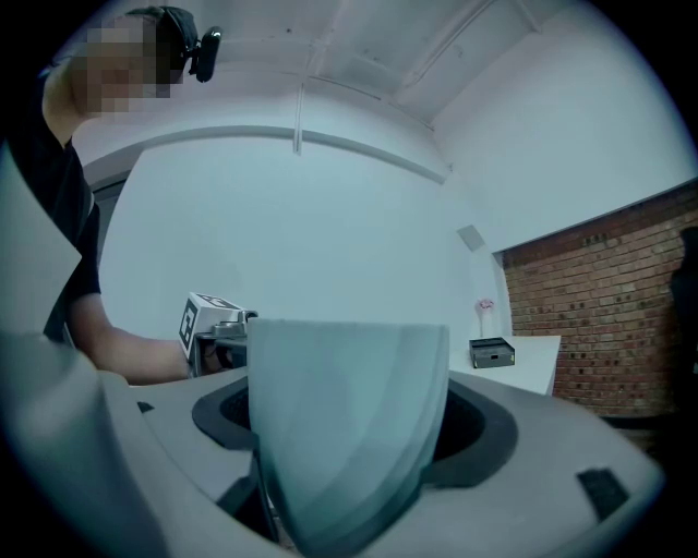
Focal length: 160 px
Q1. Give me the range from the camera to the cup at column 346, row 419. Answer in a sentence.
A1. I'd say 2.4 inches.

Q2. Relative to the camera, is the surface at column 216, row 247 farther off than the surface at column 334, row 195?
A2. No

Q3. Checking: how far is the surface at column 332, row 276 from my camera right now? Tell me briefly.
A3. Roughly 28.6 inches.

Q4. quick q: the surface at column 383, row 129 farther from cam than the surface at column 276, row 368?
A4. Yes

